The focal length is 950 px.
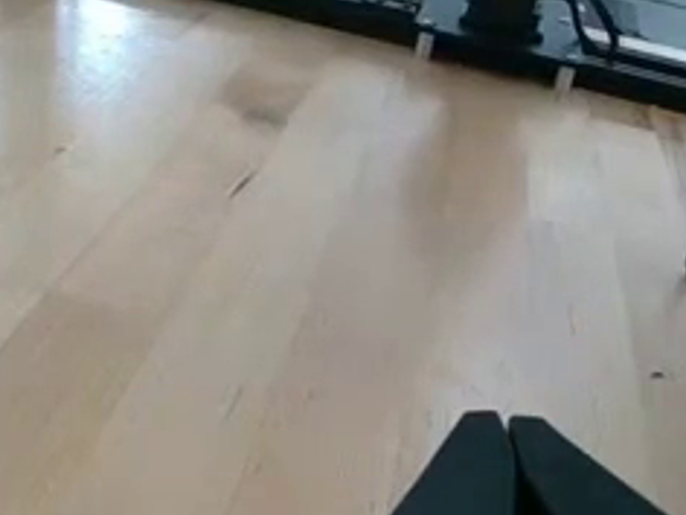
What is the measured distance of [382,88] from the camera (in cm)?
61.0

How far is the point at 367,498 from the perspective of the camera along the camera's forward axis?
0.970 feet

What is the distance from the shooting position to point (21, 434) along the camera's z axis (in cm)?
29.7

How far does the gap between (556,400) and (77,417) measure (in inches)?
6.88

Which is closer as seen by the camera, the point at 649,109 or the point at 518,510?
the point at 518,510

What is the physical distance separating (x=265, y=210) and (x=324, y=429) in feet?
0.494

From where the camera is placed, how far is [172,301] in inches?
14.58

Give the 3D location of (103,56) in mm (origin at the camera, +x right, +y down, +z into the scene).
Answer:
(-138, -116, 569)

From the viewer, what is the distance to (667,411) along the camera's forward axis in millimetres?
363

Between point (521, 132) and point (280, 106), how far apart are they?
153 millimetres

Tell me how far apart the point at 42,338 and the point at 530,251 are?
0.233 metres

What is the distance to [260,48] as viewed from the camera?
63.5 centimetres

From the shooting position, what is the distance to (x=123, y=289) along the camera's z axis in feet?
1.221

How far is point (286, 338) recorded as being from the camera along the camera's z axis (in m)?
0.362

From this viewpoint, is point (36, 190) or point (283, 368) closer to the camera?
point (283, 368)

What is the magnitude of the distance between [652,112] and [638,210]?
178mm

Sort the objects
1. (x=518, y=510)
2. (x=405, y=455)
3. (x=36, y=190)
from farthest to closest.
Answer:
1. (x=36, y=190)
2. (x=405, y=455)
3. (x=518, y=510)

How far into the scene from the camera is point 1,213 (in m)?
0.402

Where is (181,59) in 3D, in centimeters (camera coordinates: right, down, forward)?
(-9.6, -11.9, 58.9)

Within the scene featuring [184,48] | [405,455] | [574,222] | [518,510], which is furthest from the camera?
[184,48]

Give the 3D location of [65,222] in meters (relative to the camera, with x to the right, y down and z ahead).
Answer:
(-0.115, -0.014, 0.407)

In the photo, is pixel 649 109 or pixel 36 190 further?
pixel 649 109

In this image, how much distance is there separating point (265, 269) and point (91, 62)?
221mm
